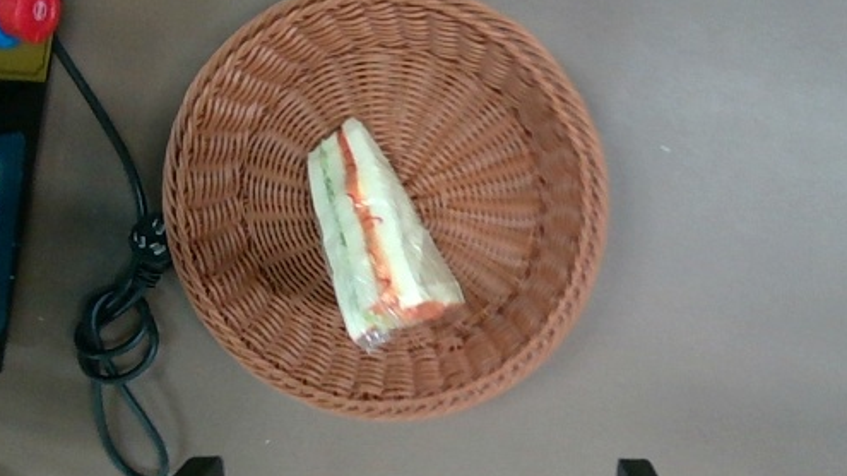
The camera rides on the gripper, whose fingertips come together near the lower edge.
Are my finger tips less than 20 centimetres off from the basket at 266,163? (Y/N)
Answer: N
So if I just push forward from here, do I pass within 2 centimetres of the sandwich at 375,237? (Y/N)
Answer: N
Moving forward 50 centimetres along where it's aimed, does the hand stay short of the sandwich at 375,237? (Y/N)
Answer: N
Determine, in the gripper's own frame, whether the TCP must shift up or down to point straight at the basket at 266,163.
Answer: up
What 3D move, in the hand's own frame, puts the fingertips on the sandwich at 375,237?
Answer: left: 4.6 centimetres, up: 2.4 centimetres, forward: 24.1 centimetres
